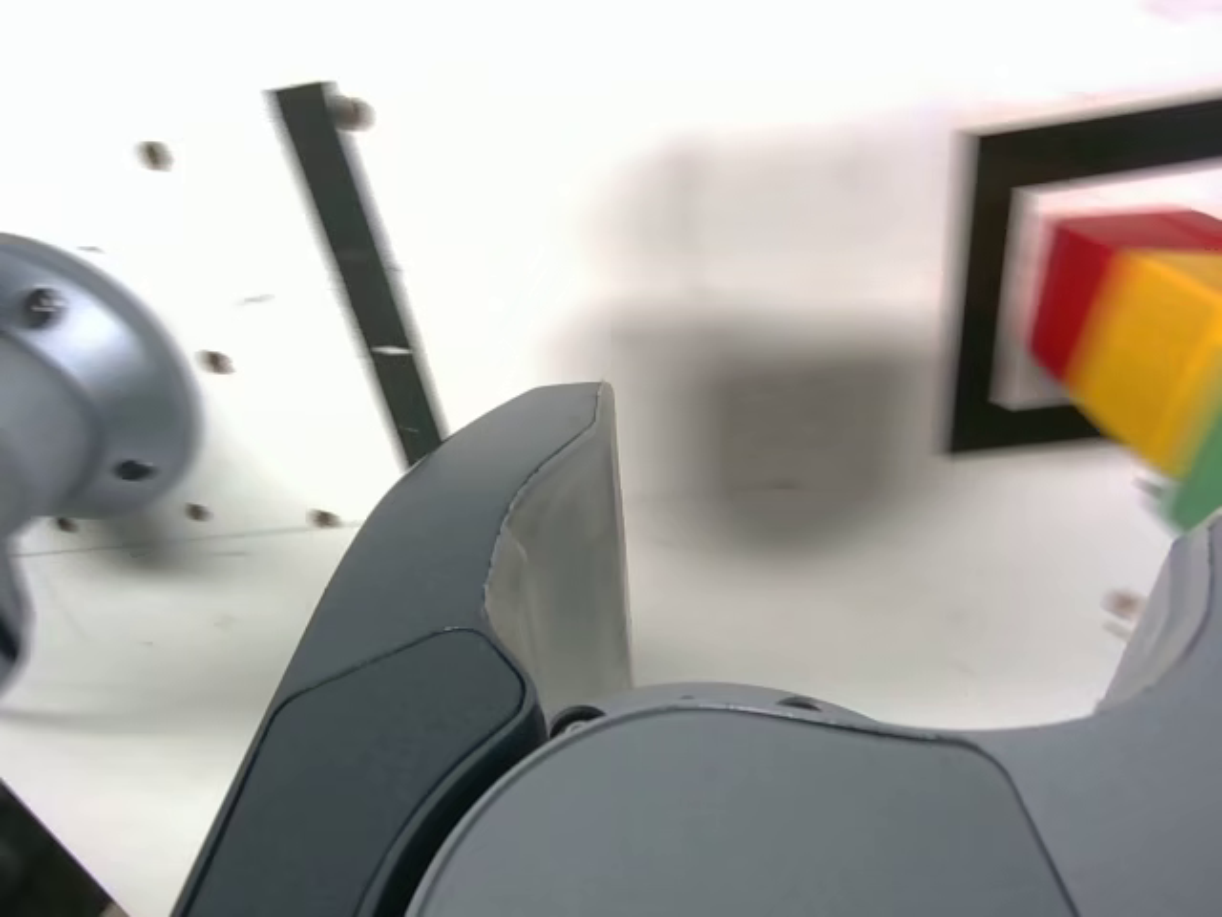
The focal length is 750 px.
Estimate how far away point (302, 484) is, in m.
0.28
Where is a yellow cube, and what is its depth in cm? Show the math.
Pixel: (1142, 371)
Opposite edges: (1121, 438), (1196, 252)
Span in pixels = √((1196 - 1121)² + (438 - 252)²) = 201 px
True span ≈ 4.6 cm
Distance from the camera = focal length × true span / span in pixels = 750 × 4.6 / 201 = 17.2 cm
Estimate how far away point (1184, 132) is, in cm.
19.9
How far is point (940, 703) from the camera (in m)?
0.32
